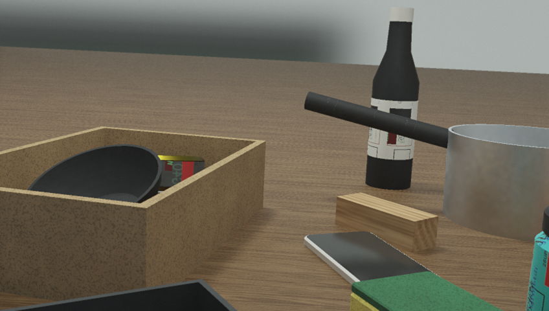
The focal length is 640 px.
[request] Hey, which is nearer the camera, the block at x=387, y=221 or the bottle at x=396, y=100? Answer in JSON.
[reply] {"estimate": "block"}
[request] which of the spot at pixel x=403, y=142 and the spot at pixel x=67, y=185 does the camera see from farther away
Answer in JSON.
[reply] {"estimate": "spot at pixel x=403, y=142"}
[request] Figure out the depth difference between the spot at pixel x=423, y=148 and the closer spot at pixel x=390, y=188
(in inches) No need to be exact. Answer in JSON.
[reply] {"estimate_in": 13}
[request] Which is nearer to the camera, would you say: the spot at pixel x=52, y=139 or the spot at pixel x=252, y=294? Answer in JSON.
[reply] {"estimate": "spot at pixel x=252, y=294"}
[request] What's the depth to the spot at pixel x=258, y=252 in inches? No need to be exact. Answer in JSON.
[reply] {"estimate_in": 22}
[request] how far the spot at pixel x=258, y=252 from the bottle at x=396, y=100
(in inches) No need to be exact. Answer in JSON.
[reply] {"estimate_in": 13}
